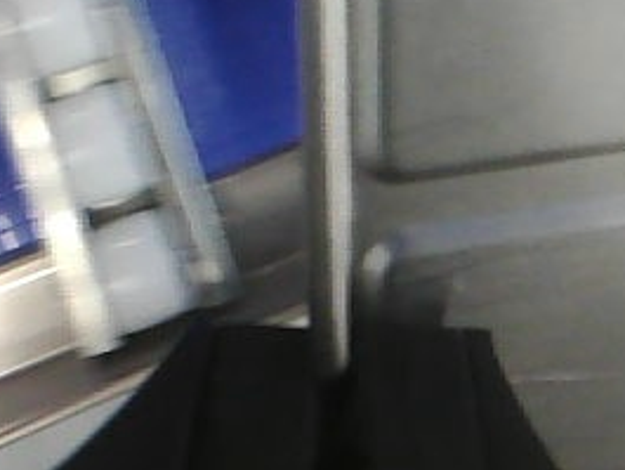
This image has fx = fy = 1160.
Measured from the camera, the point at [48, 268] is 291 mm away.
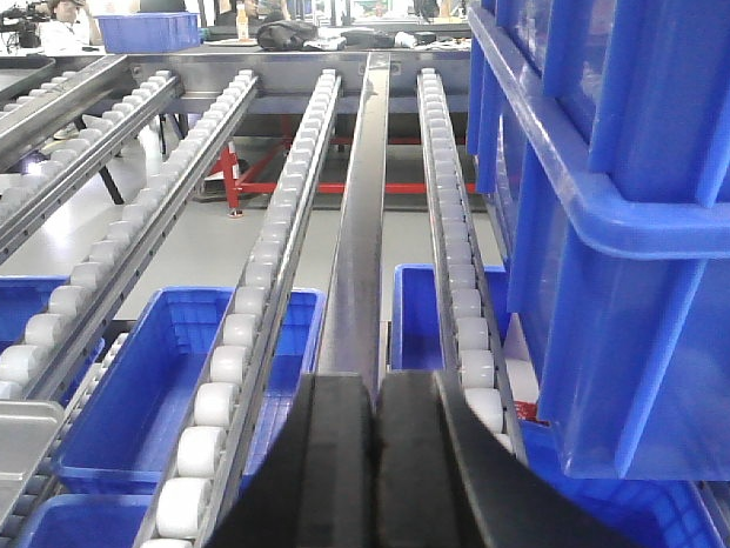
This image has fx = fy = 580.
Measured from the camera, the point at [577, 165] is 252 mm away.
